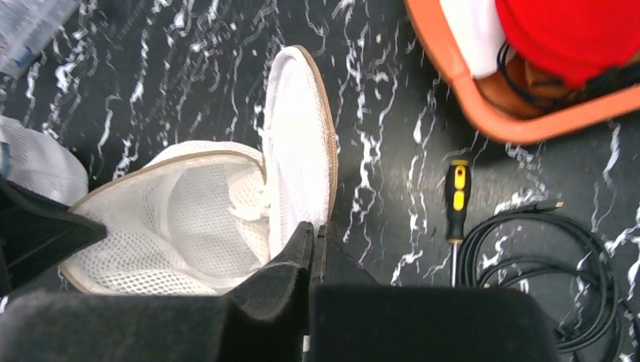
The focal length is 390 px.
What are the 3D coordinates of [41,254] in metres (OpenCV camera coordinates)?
(-0.202, 0.053, 0.284)

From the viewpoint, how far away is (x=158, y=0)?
0.532 metres

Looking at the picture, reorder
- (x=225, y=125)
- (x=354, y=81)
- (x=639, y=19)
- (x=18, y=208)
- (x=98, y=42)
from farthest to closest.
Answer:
(x=98, y=42) > (x=225, y=125) > (x=354, y=81) > (x=639, y=19) > (x=18, y=208)

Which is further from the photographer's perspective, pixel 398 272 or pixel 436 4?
pixel 398 272

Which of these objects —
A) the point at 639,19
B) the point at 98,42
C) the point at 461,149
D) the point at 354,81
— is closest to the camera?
the point at 639,19

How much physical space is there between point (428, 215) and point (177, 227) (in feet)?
0.832

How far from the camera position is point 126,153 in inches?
20.23

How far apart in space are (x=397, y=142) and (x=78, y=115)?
17.18 inches

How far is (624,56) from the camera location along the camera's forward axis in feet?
0.999

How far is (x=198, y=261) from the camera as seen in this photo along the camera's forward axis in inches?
13.19

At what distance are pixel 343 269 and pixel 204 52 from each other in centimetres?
47.8

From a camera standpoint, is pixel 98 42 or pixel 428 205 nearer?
pixel 428 205

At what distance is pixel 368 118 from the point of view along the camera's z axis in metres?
0.442

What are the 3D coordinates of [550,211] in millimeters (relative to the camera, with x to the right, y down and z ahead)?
(238, 32, 384)

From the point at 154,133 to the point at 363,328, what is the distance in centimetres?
52.9

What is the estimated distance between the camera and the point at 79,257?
318mm

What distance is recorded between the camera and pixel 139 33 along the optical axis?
0.532 metres

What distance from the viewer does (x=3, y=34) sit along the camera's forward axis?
0.553 metres

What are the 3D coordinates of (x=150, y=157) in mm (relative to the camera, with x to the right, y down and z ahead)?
(-219, -31, 505)

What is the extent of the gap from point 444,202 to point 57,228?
0.350 m

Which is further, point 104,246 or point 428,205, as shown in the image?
point 428,205

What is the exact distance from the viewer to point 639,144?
1.221ft

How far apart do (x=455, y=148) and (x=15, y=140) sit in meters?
0.490
